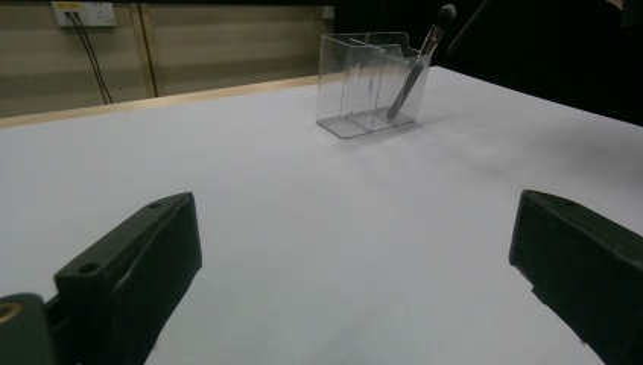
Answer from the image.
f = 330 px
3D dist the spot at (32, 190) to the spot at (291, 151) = 21.4 centimeters
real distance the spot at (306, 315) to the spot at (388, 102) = 27.2 centimeters
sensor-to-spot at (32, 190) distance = 25.4 centimeters
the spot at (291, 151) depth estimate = 34.0 centimeters
